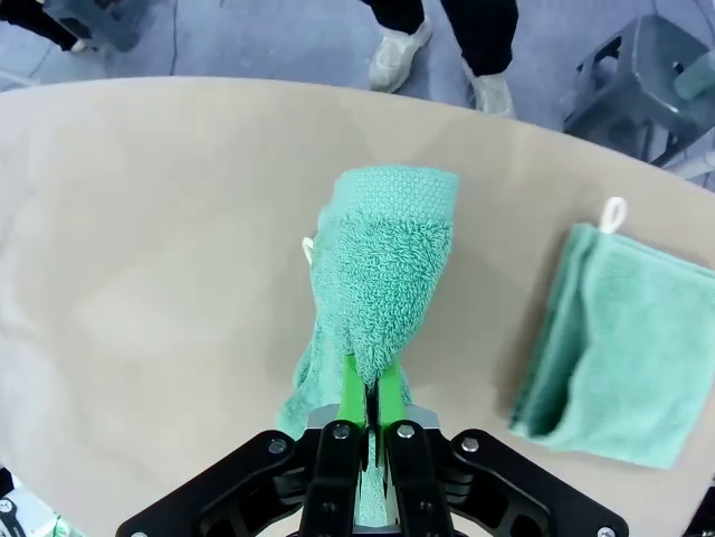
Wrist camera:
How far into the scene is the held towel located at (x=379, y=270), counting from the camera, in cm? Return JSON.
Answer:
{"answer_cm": 12.6}
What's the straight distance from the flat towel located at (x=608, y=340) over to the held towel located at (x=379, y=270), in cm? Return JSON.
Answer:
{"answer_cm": 22.5}
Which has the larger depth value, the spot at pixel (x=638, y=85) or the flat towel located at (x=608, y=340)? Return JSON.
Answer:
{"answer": "spot at pixel (x=638, y=85)"}
